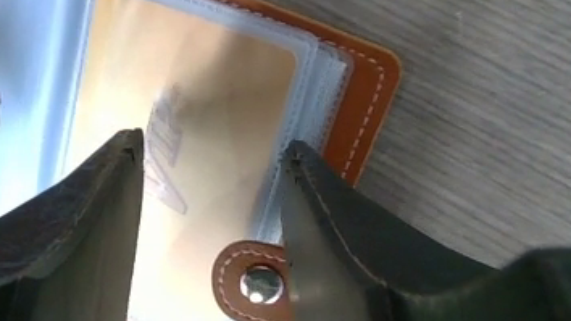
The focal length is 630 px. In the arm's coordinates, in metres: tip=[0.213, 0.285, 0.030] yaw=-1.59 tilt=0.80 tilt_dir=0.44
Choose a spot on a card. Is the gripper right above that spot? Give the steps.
Card: at (194, 92)
Where the gripper would land: (224, 141)
Gap right in the picture ≈ -0.007 m
Gap up in the picture ≈ 0.012 m
Picture right, in the arm's axes = (cos(yaw), sin(yaw)) = (cos(-1.59), sin(-1.59)) = (-0.019, -1.000)
Picture up, in the arm's axes = (-sin(yaw), cos(yaw)) = (1.000, -0.019)
Move = gap right * picture right + gap up * picture up = -0.007 * (-0.019, -1.000) + 0.012 * (1.000, -0.019) = (0.012, 0.007) m
New position = tip + move = (0.213, 0.285) + (0.012, 0.007) = (0.225, 0.292) m
Length of the move = sqrt(0.012^2 + 0.007^2) = 0.014 m
Lined up (within 0.02 m)? 0.014 < 0.02, so yes
